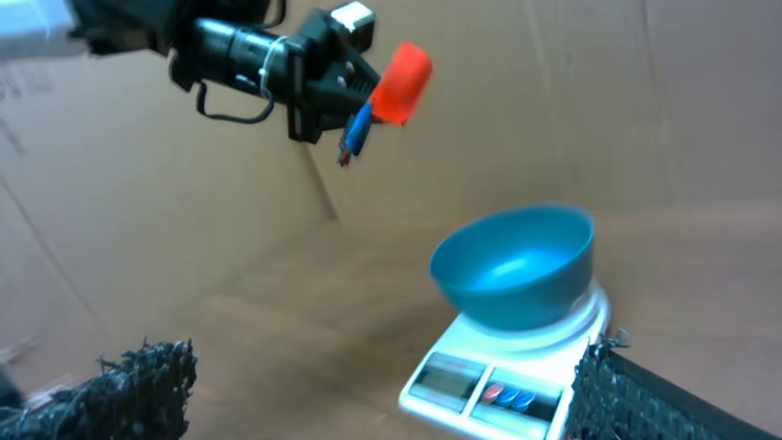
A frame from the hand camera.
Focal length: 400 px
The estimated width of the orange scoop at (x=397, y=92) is 1.2 in.
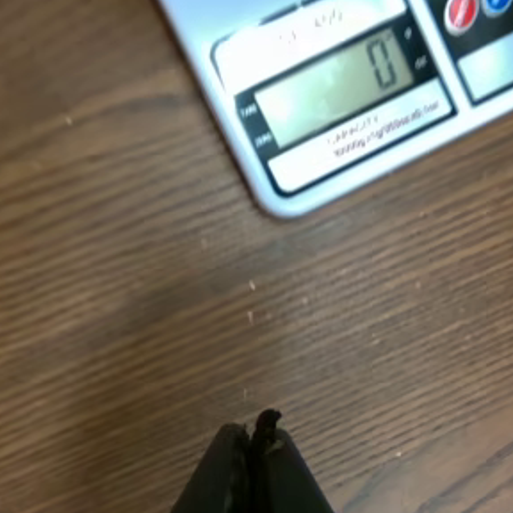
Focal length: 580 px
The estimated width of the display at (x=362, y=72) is 0.8 in.
